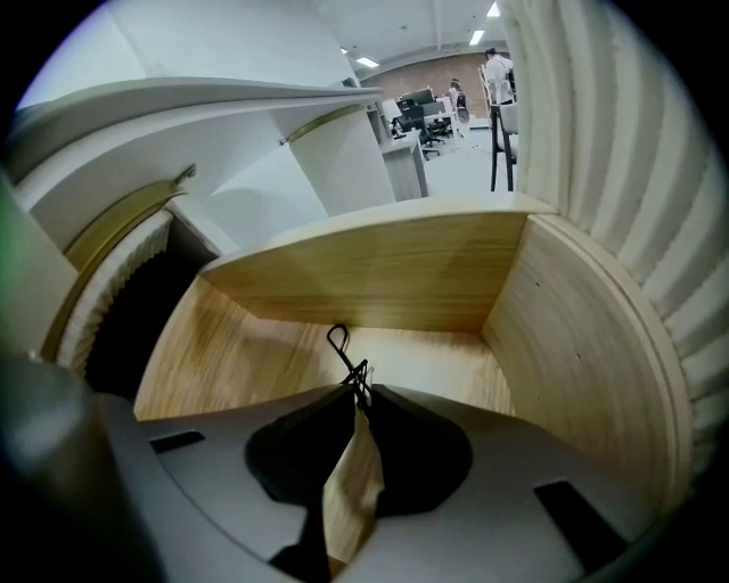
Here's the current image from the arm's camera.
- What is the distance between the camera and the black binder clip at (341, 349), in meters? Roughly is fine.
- 0.15 m
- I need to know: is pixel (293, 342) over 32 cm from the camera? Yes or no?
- No
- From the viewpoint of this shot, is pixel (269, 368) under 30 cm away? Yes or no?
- Yes
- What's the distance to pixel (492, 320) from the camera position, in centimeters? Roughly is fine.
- 9 cm
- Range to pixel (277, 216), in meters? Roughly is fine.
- 0.68 m
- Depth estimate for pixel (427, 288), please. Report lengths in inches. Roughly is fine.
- 3 in
